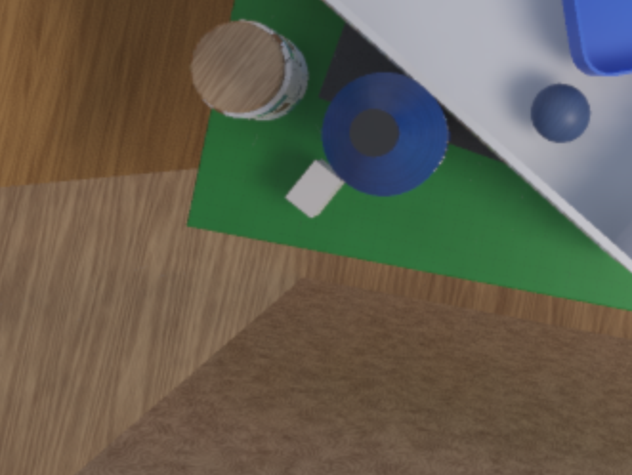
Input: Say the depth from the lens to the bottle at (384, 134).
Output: The bottle at (384, 134) sits 54.4 centimetres from the camera.
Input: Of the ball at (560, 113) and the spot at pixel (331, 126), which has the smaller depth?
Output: When the ball at (560, 113) and the spot at pixel (331, 126) are compared by distance to the camera, the closer is the spot at pixel (331, 126).
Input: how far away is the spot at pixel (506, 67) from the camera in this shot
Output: In this image, the depth of the spot at pixel (506, 67) is roughly 82.7 centimetres.
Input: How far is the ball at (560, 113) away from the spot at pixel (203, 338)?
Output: The estimated distance from the spot at pixel (203, 338) to the ball at (560, 113) is 122.4 centimetres.
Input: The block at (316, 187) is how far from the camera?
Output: The camera's distance to the block at (316, 187) comes out to 82.7 centimetres.
